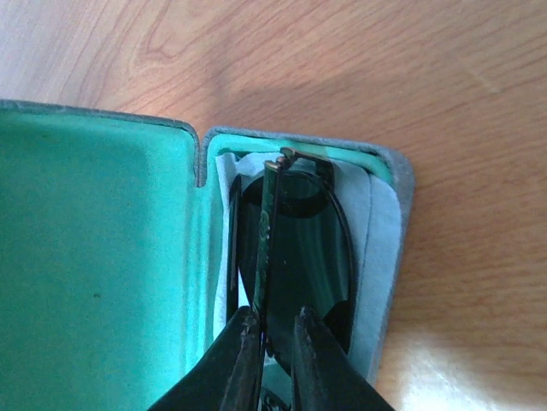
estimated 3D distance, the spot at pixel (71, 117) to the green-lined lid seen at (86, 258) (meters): 0.041
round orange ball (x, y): no round orange ball in view
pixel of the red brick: no red brick in this image
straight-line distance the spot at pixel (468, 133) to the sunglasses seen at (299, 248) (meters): 0.053
